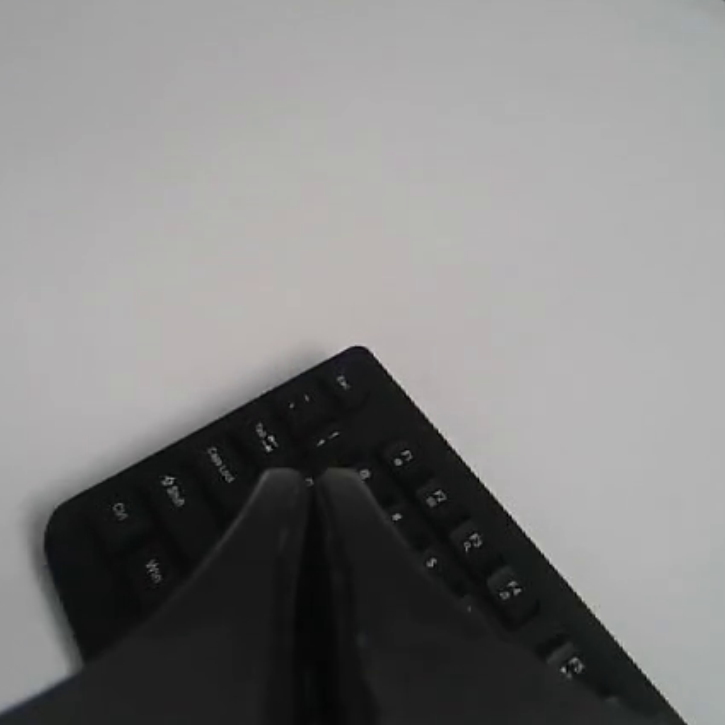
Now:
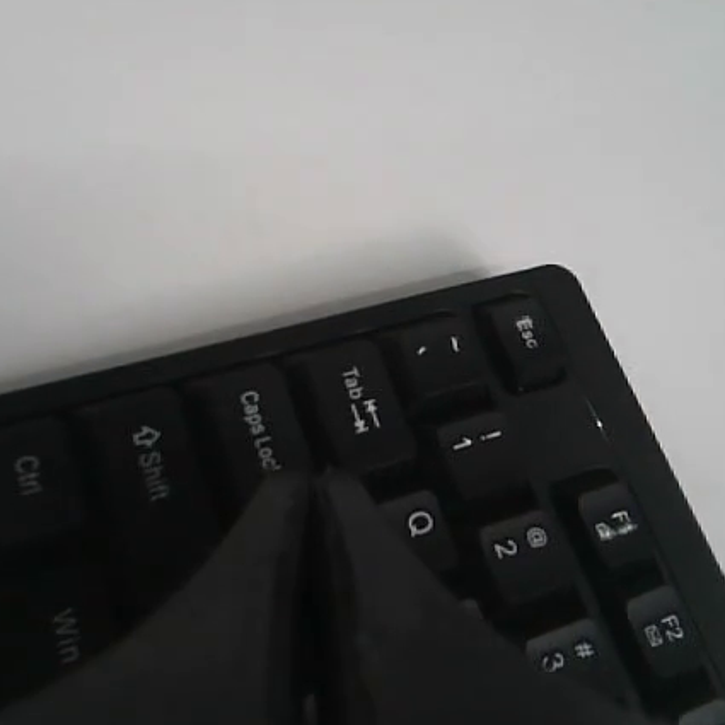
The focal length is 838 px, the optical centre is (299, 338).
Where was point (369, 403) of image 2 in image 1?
[270, 437]
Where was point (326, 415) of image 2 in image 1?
[250, 448]
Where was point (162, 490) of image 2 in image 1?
[181, 501]
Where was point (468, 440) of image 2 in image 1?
[323, 440]
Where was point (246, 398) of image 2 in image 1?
[210, 451]
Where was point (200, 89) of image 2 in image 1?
[157, 315]
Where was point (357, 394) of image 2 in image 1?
[263, 434]
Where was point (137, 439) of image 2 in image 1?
[164, 482]
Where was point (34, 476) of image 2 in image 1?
[123, 511]
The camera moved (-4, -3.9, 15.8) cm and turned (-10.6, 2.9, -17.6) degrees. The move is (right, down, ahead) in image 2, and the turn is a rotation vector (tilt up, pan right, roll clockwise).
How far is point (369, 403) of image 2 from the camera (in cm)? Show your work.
In image 1: (270, 437)
Lens distortion: small
Corrected for the turn = (270, 437) rotated by (10.6, -2.9, 17.6) degrees = (223, 264)
Shift in x = 223 − 369 = -146 px
Pixels from centre = 223 − 299 = -76 px
Depth = (focal length × move right − pixels from centre × move ahead) / shift = (838 × (-4) − (-76) × 15.8) / (-146) = (-3352 − (-1200.8)) / (-146) = -2151.2 / (-146) = 14.7 cm
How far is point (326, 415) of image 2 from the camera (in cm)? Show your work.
In image 1: (250, 448)
Lens distortion: small
Corrected for the turn = (250, 448) rotated by (10.6, -2.9, 17.6) degrees = (201, 268)
Shift in y = 268 − 415 = -147 px
Pixels from centre = 268 − 338 = -70 px
Depth = (focal length × move down − pixels from centre × move ahead) / shift = (838 × (-3.9) − (-70) × 15.8) / (-147) = (-3268.2 − (-1106)) / (-147) = -2162.2 / (-147) = 14.7 cm
